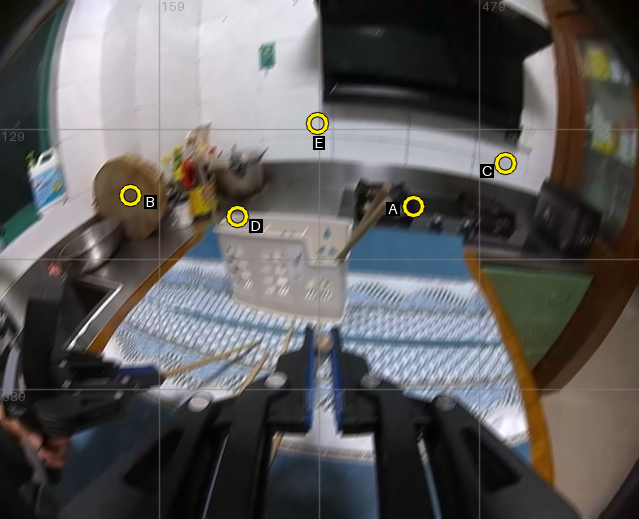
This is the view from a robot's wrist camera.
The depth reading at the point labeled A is 775 mm.
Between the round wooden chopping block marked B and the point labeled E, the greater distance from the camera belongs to the point labeled E.
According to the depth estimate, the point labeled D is 373 mm from the camera.
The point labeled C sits 839 mm from the camera.
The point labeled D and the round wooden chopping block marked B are 581 mm apart.
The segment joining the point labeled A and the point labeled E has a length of 559 mm.
